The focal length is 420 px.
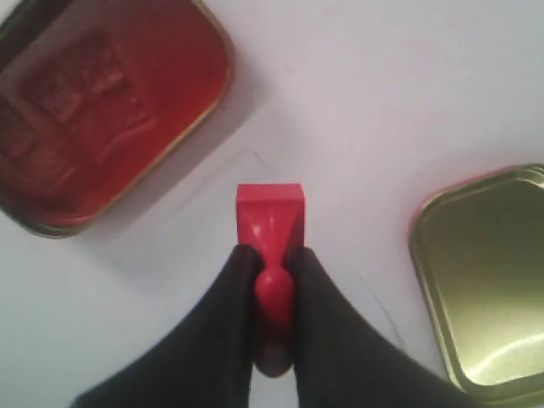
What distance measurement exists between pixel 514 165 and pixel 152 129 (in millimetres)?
176

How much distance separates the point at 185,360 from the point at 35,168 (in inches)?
6.71

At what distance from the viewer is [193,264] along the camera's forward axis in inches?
8.88

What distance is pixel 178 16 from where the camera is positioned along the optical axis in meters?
0.186

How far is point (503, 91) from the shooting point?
0.665 feet

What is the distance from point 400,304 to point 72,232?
6.77 inches

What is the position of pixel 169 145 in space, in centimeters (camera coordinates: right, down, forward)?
(-4.7, -1.9, 19.4)

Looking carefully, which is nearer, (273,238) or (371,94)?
(273,238)

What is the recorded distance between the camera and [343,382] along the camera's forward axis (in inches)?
2.43

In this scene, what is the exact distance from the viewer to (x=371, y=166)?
211mm

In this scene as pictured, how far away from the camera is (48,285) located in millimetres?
231

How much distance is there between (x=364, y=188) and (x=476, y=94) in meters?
0.069

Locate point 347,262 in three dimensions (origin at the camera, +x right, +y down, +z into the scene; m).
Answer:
(0.040, 0.040, 0.223)

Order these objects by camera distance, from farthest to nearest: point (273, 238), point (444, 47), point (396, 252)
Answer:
point (396, 252)
point (444, 47)
point (273, 238)

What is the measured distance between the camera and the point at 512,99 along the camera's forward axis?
20.3cm

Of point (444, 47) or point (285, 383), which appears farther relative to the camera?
point (285, 383)

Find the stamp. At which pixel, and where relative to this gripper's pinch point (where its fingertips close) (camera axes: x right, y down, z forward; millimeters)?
(269,223), offset (0, -22, -6)

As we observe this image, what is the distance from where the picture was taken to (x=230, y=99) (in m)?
0.206
